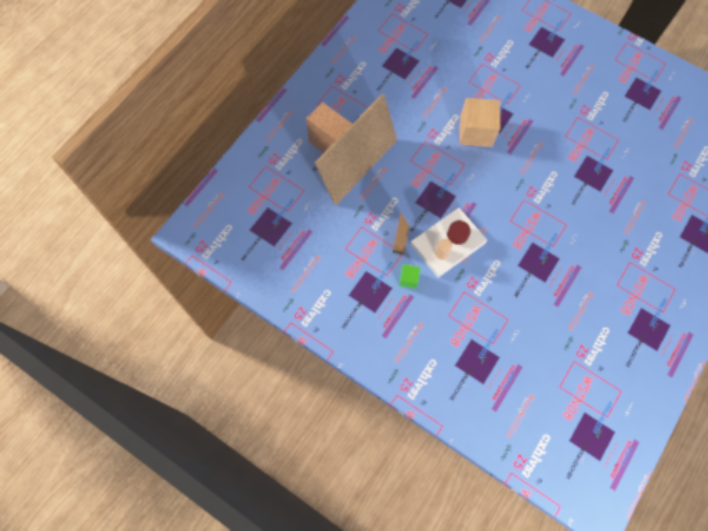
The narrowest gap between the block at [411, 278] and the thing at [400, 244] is 2.7cm.
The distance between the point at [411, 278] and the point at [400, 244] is 6.3cm.
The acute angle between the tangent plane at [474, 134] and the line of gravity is 1°.
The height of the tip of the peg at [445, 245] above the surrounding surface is 3.8cm.
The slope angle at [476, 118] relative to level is 0°.
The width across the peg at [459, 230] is 3.7cm.
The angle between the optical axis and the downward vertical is 20°.
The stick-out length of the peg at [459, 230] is 2.0cm.
